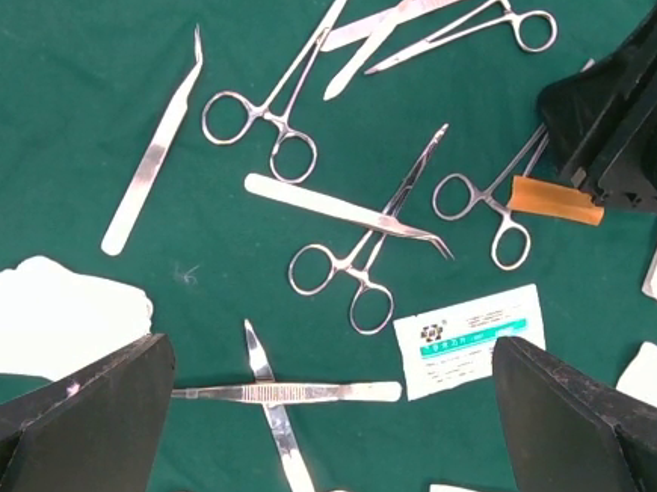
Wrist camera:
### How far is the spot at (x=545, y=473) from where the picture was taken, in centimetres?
Its depth is about 10.7 cm.

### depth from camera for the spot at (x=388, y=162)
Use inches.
Roughly 13.1 in from the viewpoint.

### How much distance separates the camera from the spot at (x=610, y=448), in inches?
About 3.1 in.

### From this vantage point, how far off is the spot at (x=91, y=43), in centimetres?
Looks like 29.9 cm.

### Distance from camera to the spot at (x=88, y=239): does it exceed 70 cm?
no

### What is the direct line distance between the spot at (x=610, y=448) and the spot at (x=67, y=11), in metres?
About 0.308 m, straight-line.

